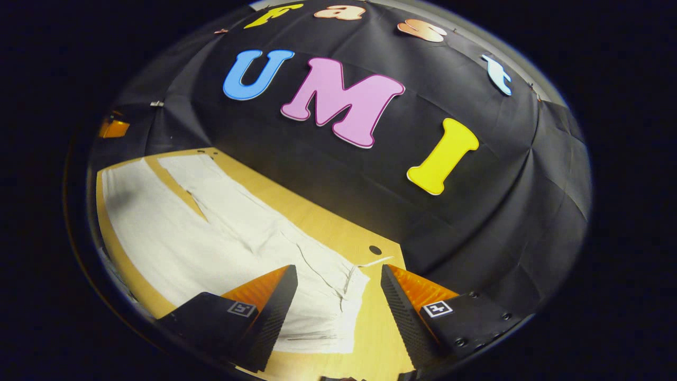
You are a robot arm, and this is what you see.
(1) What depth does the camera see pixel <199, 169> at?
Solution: Around 19.1 in.
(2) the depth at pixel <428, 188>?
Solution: 21.3 in from the camera.
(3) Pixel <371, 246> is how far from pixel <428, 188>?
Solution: Straight line: 12.2 in.
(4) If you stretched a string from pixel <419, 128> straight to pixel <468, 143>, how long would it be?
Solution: Somewhere around 7.5 in.
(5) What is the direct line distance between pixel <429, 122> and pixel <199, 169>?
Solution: Best guess: 33.0 in.
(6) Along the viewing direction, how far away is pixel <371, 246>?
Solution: I'd say 22.6 in.
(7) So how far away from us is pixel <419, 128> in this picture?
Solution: I'd estimate 18.1 in.
